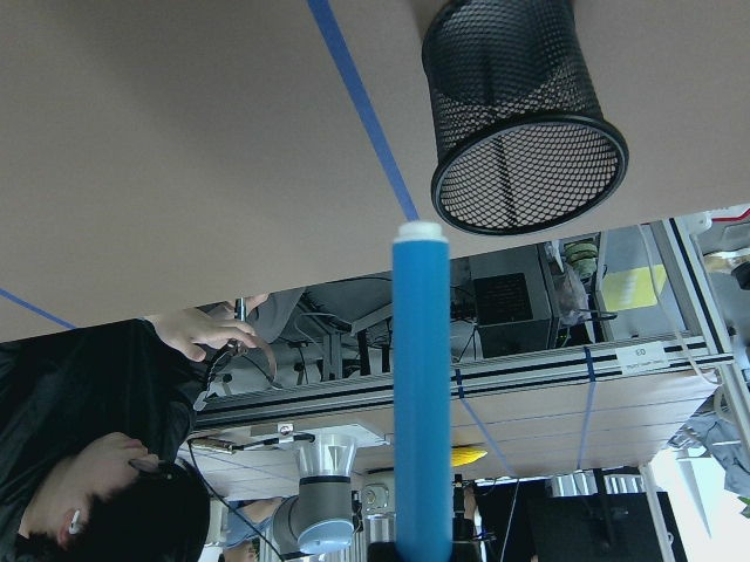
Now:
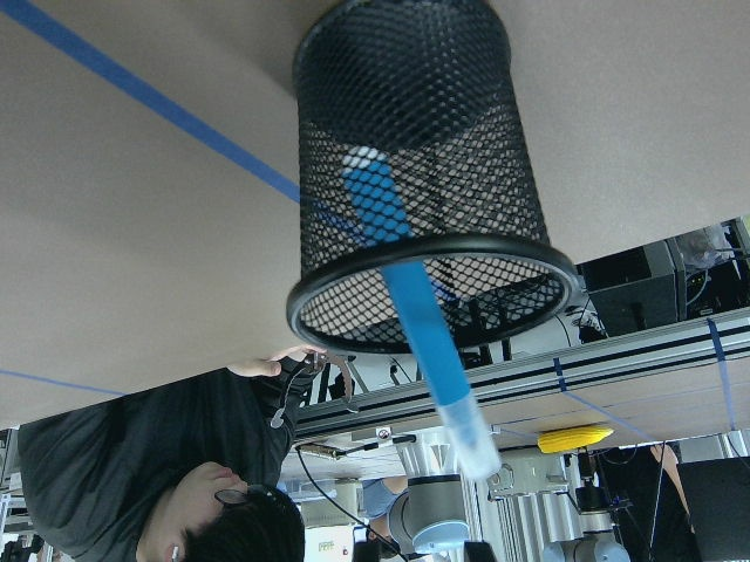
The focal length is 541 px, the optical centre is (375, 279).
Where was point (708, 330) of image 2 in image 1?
[584, 356]
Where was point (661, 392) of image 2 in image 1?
[537, 412]
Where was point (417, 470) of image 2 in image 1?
[311, 469]
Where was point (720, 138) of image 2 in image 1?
[668, 144]
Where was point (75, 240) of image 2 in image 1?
[169, 127]
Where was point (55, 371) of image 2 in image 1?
[28, 284]
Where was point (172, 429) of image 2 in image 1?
[78, 395]
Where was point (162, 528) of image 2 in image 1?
[58, 494]
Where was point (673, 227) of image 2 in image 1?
[614, 218]
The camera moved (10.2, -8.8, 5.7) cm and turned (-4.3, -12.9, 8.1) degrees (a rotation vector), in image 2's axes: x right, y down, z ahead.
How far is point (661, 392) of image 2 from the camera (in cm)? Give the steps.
Match in image 1: (537, 412)
Lens distortion: small
Corrected for the turn = (537, 412) rotated by (4.3, 12.9, -8.1) degrees = (695, 346)
Parallax in y = 346 - 392 = -46 px
Pixels from centre = 346 - 279 = 67 px
Depth = (focal length * move down - pixels from centre * move ahead) / parallax = (541 * (-8.8) - 67 * 5.7) / (-46) = (-4760.8 - 381.9) / (-46) = -5142.7 / (-46) = 111.8 cm
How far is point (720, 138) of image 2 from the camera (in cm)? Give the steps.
Match in image 1: (668, 144)
Lens distortion: small
Corrected for the turn = (668, 144) rotated by (4.3, 12.9, -8.1) degrees = (831, 15)
Parallax in y = 15 - 138 = -123 px
Pixels from centre = 15 - 279 = -264 px
Depth = (focal length * move down - pixels from centre * move ahead) / parallax = (541 * (-8.8) - (-264) * 5.7) / (-123) = (-4760.8 - (-1504.8)) / (-123) = -3256 / (-123) = 26.5 cm
